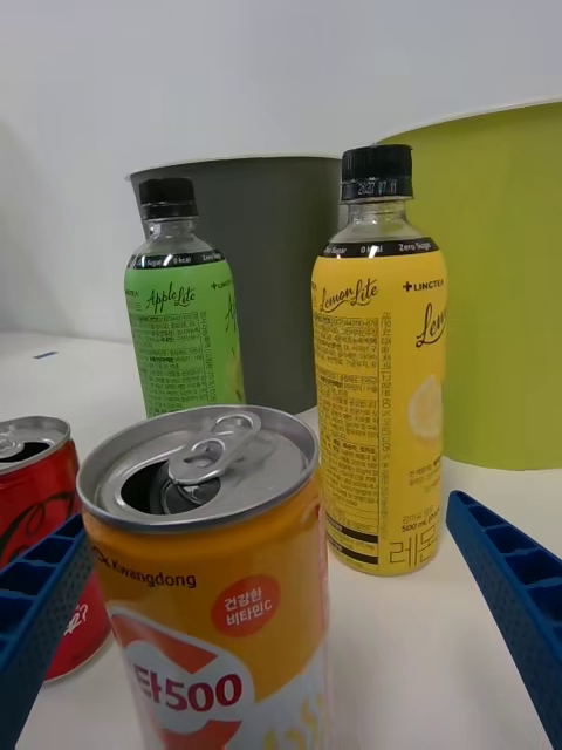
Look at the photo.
Check the length of the yellow bottle at pixel <381, 363>. Give it in meters. -> I'd say 0.207 m.
Confirm or deny: the yellow bottle at pixel <381, 363> is wider than 0.03 m. Reply YES or NO. -> YES.
What's the depth of the gray bin at pixel <274, 281> in this frame? Give it in meters. -> The depth is 0.392 m.
What is the depth value of the green bottle at pixel <185, 319>? Give it in meters. -> It's about 0.255 m away.
Which is the far one, the red can at pixel <34, 526> or the light green bin at pixel <497, 293>? -> It's the light green bin.
